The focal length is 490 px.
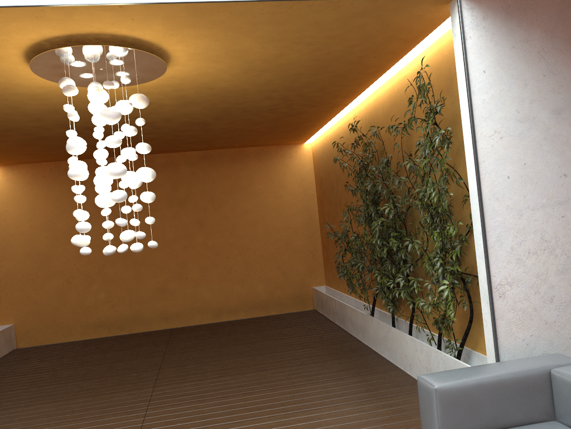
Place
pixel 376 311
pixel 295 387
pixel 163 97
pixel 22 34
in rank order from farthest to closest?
pixel 376 311 → pixel 163 97 → pixel 295 387 → pixel 22 34

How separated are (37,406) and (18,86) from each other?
10.2ft

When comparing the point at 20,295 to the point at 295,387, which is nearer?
the point at 295,387

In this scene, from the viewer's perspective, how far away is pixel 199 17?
327cm

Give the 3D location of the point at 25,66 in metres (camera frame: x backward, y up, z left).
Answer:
(-3.83, 1.15, 2.01)

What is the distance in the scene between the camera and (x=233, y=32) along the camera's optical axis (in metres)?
3.58

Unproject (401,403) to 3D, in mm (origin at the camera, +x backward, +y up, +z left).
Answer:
(-4109, -1564, -961)

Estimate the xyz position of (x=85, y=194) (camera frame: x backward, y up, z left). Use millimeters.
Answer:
(-8320, 342, 3373)

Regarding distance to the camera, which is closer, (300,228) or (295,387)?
(295,387)

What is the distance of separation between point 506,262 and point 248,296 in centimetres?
591

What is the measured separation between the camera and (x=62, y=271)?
8.22 m

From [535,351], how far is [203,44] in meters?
3.22

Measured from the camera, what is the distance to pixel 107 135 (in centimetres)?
664

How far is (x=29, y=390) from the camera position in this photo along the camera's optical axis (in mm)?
5567

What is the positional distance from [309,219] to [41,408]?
5279 millimetres

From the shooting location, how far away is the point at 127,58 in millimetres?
3700

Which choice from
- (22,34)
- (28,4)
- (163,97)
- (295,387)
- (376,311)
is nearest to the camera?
(28,4)

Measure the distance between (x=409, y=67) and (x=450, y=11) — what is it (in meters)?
1.28

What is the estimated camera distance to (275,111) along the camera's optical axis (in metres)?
6.21

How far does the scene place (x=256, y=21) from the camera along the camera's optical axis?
3.43 metres

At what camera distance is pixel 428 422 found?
2.67 meters

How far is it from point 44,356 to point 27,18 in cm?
567

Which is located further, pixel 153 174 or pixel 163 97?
pixel 163 97
